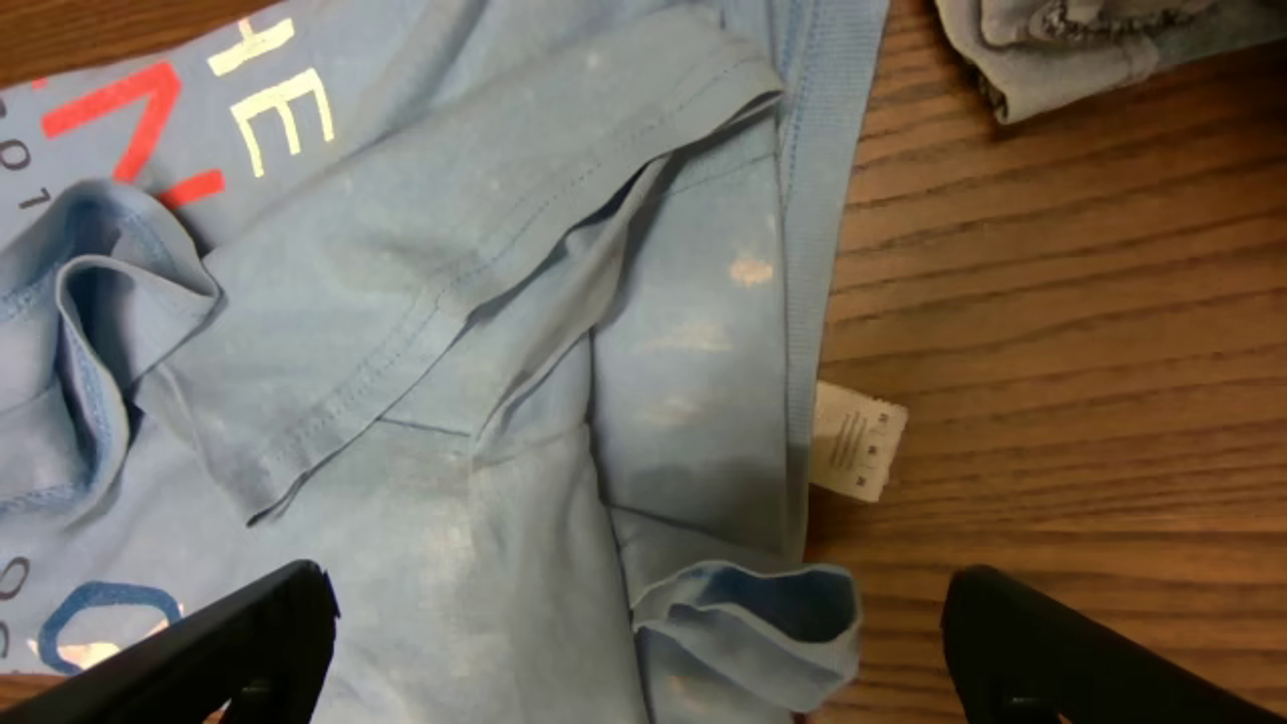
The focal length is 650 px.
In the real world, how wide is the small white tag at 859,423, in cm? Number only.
2.1
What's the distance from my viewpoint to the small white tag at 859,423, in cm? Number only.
17.0
